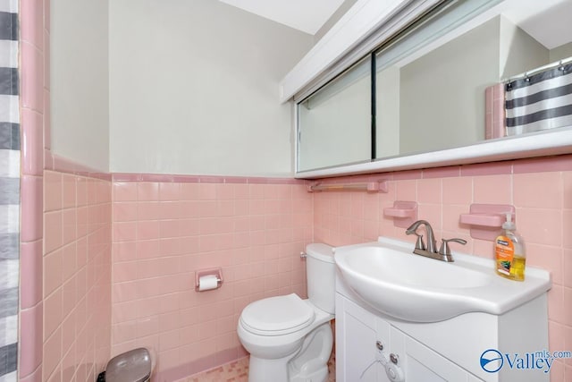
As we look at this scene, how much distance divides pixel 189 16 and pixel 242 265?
1604mm

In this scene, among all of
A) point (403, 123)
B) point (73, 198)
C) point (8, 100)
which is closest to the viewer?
point (8, 100)

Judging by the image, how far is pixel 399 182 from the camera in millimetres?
1104

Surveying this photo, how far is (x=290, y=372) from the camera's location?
124cm

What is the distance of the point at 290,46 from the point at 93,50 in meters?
1.23

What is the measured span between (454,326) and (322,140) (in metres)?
1.21

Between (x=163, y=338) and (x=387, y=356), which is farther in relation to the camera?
(x=163, y=338)

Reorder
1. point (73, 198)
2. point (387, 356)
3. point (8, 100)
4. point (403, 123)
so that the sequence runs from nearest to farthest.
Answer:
point (8, 100), point (73, 198), point (387, 356), point (403, 123)

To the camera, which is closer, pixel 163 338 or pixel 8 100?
pixel 8 100

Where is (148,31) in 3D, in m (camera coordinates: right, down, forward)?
(-0.78, -0.91, 1.26)

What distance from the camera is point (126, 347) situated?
1200 mm

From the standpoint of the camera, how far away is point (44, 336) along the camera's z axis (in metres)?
0.47

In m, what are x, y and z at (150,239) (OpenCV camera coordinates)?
(-0.76, 0.27, 1.25)

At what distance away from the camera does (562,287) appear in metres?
0.64

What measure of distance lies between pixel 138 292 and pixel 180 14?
164cm

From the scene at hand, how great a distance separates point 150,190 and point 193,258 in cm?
47

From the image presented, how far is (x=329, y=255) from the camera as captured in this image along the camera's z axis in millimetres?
1326

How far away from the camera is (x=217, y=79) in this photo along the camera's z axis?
1426 mm

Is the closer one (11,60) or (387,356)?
(11,60)

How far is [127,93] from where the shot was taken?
1.21 meters

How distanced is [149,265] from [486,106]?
1683mm

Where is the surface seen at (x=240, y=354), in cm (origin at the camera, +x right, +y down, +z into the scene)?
(-30, 109, 148)

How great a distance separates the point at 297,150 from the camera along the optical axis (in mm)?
1679
